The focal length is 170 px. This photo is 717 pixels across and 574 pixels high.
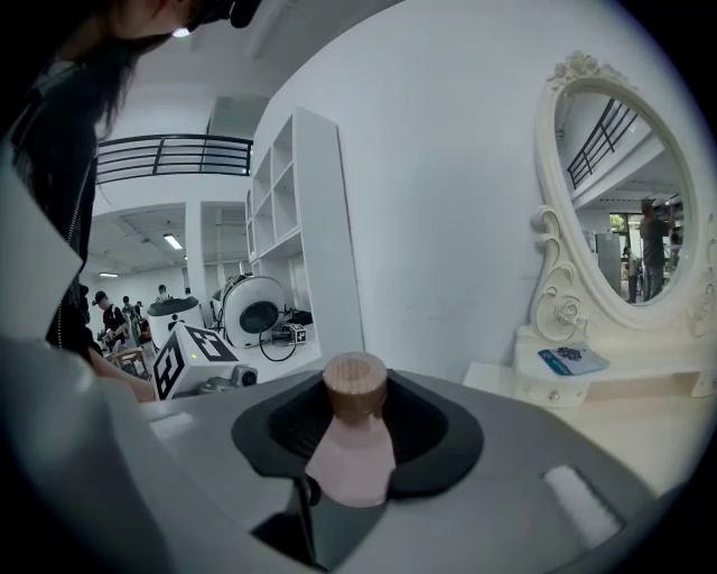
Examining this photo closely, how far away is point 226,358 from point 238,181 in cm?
314.2

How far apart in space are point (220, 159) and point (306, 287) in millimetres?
3033

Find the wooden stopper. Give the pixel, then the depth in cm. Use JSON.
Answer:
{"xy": [354, 386], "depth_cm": 8.1}

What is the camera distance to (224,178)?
1952mm

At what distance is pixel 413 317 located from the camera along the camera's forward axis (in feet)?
1.954

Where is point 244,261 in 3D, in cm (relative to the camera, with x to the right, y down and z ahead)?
(-265.6, -54.0, 350.0)

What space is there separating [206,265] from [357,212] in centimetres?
396.6

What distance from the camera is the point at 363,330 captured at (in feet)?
2.606

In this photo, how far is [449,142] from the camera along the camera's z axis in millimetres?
390

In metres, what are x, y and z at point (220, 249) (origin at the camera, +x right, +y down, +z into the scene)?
(-3.085, -0.791, 3.114)

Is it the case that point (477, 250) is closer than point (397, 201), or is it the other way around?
point (477, 250)

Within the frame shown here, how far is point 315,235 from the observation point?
621 millimetres

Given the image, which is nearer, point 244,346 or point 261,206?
point 244,346

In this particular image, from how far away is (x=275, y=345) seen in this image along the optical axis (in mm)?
726

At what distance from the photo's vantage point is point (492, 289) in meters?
0.398

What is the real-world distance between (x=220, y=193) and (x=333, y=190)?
2.529 metres

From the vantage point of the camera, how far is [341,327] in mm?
705

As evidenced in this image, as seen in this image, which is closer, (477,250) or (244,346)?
(477,250)
